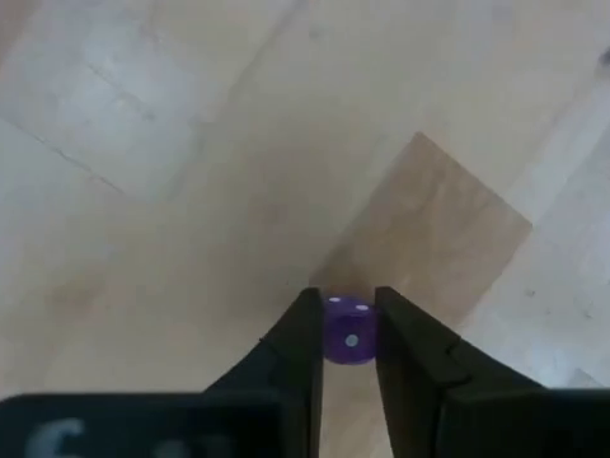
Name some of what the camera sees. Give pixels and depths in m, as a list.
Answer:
- small purple die (346, 333): 0.101 m

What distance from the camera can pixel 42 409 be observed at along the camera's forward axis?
35mm

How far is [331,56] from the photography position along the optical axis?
10.0cm

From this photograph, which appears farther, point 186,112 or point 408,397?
point 186,112

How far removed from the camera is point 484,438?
0.159 ft

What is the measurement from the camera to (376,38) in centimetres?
10.1

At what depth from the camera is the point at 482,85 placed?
0.107 meters

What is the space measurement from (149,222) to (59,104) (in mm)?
32

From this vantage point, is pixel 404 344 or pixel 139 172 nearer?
pixel 404 344

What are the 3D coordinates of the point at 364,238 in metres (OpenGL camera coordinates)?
(0.016, -0.003, -0.110)

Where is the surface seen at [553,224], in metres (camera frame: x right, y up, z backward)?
(0.073, 0.001, -0.118)

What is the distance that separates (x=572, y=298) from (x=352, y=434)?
7.9cm

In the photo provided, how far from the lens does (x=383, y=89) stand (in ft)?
0.340

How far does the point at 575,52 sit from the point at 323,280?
9.2 cm

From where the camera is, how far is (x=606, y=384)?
132 millimetres

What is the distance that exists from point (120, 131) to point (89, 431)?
0.076m

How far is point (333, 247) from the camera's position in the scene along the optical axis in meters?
0.109
